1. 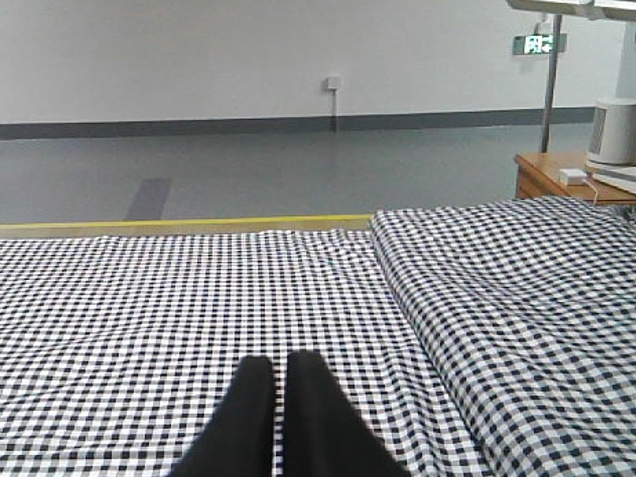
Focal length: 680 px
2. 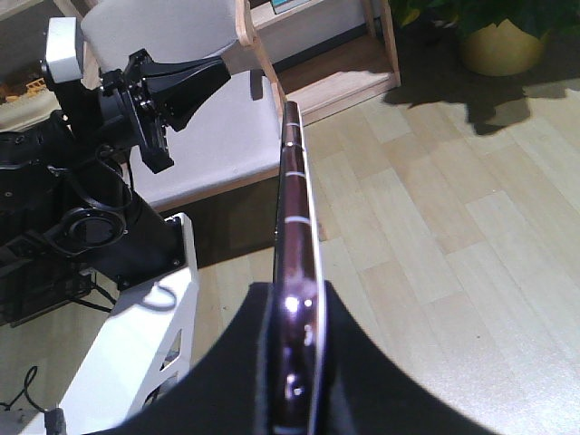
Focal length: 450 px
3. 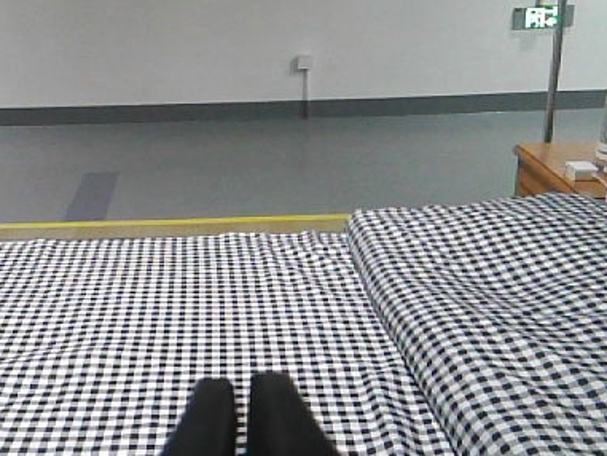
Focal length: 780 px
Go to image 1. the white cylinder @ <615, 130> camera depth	1.93 m
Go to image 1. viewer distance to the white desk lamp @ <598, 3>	1.56 m
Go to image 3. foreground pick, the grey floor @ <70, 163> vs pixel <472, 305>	pixel <472, 305>
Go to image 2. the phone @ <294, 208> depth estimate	0.12 m
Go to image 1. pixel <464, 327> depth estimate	0.98 m
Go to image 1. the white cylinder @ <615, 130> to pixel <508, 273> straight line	0.98 m
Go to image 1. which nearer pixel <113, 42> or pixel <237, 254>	pixel <237, 254>
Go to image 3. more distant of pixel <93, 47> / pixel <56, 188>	pixel <93, 47>
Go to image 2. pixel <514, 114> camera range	1.51 m
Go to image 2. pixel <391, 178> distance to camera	1.52 m
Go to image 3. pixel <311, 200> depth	3.34 m
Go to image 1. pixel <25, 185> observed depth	3.63 m
